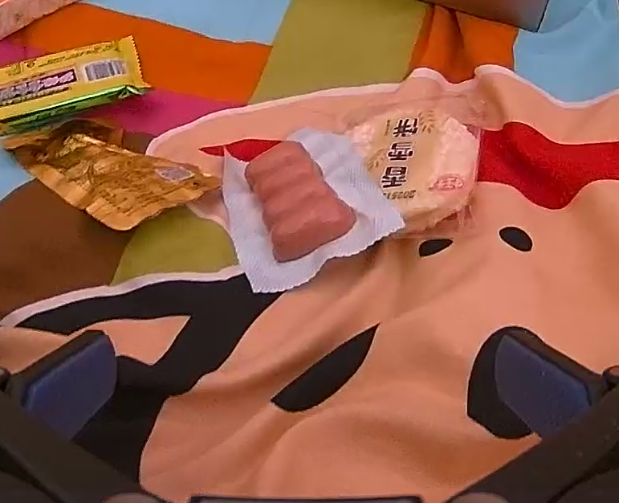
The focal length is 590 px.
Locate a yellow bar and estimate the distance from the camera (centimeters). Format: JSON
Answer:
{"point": [50, 89], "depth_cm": 28.2}
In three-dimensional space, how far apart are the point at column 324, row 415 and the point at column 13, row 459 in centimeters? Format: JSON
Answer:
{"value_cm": 12.6}
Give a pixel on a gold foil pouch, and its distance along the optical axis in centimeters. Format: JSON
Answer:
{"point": [115, 175], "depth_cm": 24.5}
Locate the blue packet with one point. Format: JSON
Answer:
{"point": null}
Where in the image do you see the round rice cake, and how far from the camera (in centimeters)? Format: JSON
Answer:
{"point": [417, 161], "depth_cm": 24.8}
